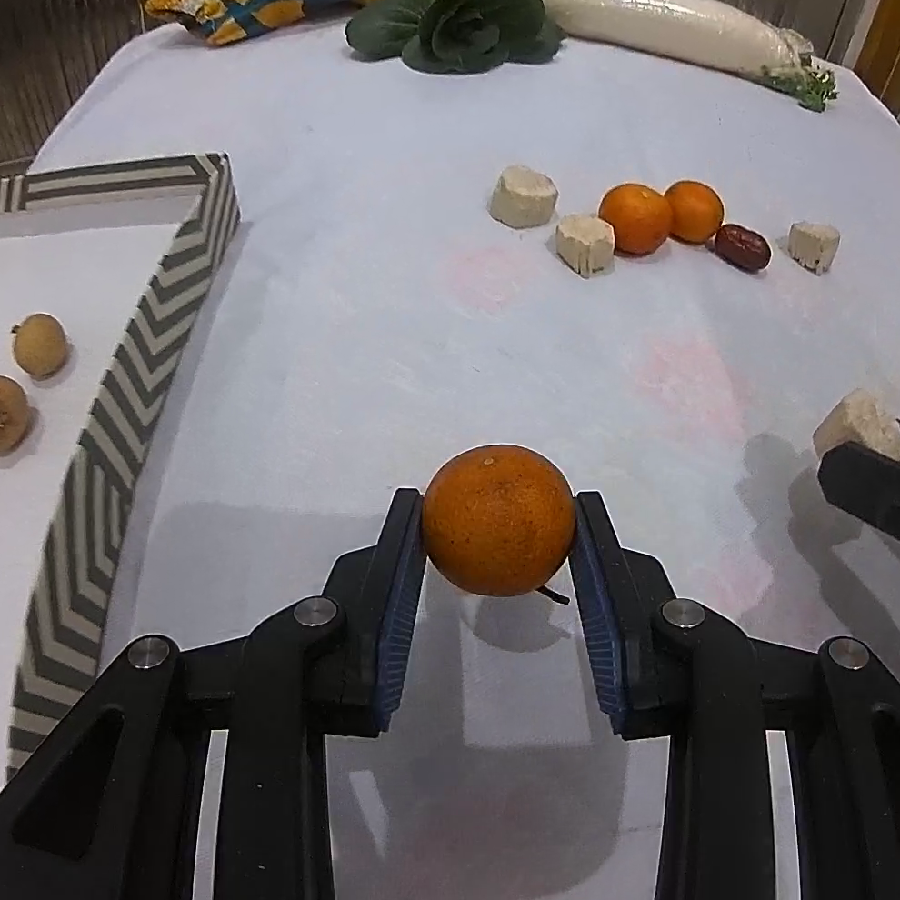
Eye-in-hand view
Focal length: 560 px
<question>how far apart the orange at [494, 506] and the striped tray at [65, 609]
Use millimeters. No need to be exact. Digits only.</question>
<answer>114</answer>
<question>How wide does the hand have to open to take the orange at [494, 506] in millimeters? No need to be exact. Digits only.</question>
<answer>30</answer>
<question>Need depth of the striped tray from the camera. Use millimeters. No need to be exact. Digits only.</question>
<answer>101</answer>
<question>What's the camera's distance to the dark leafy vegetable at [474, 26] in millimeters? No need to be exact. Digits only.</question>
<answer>375</answer>
